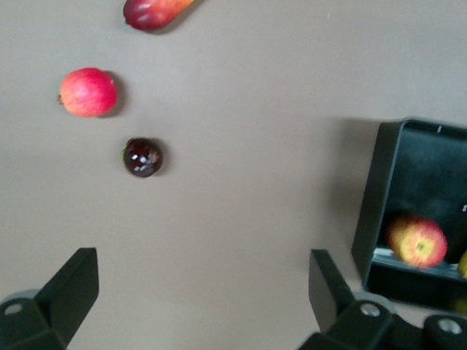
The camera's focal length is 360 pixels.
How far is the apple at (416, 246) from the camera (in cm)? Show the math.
Actual size ≈ 7.0 cm
Endpoints: (416, 215), (416, 266)
Size in the image = 266 - 215 = 51 px
Distance = focal length × actual size / size in the image = 360 × 7.0 / 51 = 49.4 cm
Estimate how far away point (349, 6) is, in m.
0.53
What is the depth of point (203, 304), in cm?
59.9
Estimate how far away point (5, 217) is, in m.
0.62
